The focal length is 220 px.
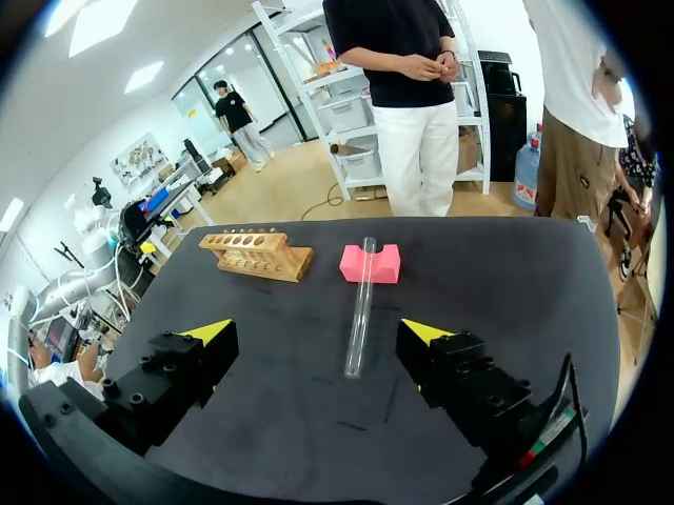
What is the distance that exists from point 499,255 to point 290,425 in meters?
0.376

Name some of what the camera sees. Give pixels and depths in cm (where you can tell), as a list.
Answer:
- pink notched block (387, 268): 28.7 cm
- clear glass test tube (360, 304)

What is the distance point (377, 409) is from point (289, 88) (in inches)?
147.32

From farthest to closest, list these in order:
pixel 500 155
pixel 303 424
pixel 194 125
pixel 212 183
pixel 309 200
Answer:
1. pixel 194 125
2. pixel 212 183
3. pixel 309 200
4. pixel 500 155
5. pixel 303 424

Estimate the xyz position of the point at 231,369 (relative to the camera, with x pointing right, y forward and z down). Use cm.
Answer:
(-14.9, 29.5, 20.0)

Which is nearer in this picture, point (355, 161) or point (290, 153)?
point (355, 161)

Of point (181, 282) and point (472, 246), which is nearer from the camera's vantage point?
point (472, 246)

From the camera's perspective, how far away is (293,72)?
1110 millimetres

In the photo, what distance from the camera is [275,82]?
2691 mm

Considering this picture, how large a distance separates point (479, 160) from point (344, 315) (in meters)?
1.604

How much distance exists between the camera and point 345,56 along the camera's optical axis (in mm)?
514

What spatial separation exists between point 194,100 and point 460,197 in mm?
4977

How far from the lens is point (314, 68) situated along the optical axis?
4.465 feet

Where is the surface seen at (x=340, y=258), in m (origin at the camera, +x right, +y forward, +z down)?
(0.029, 0.380, 0.022)

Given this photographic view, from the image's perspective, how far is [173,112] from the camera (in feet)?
10.978

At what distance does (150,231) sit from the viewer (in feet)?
1.598

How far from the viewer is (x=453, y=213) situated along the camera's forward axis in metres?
1.292

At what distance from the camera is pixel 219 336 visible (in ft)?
0.277
